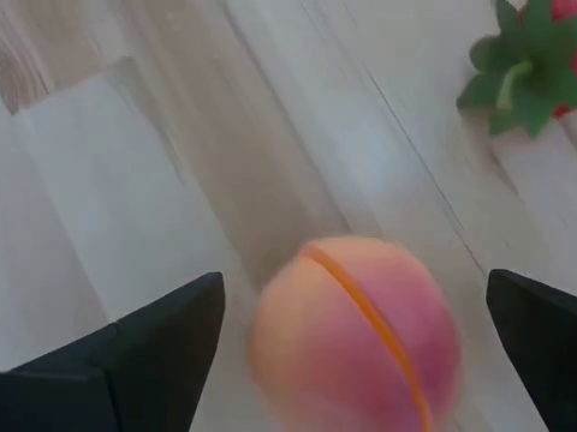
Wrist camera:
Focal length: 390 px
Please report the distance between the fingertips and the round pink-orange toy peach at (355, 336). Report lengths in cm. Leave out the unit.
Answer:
1.9
